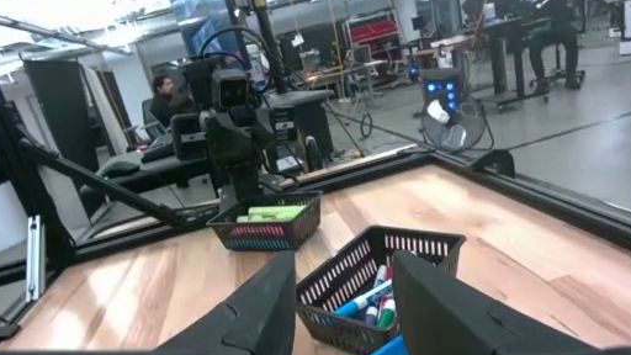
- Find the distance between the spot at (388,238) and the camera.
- 44cm.
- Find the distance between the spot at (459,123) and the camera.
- 365cm.
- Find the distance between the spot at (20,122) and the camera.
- 66cm.
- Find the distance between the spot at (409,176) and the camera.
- 76cm.
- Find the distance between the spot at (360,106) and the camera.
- 415cm.
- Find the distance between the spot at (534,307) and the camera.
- 35cm.
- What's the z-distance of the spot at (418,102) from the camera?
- 413cm.
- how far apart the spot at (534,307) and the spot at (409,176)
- 43cm.
